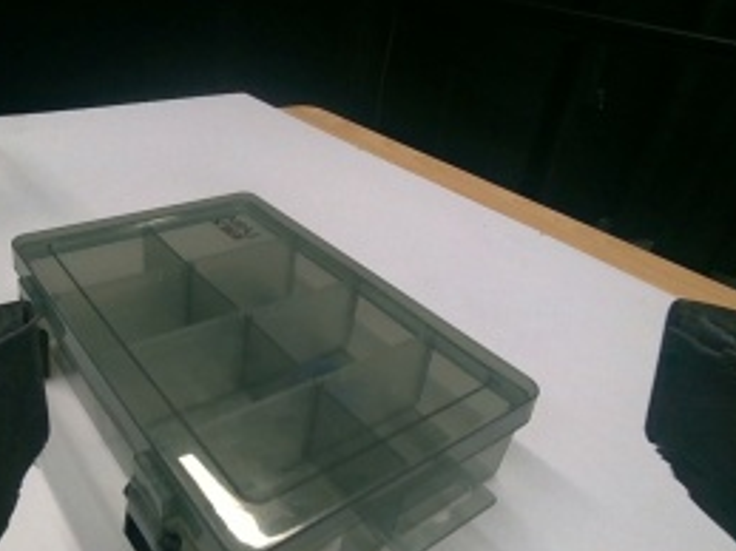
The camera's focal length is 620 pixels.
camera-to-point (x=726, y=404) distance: 3 in
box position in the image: (x=265, y=379)
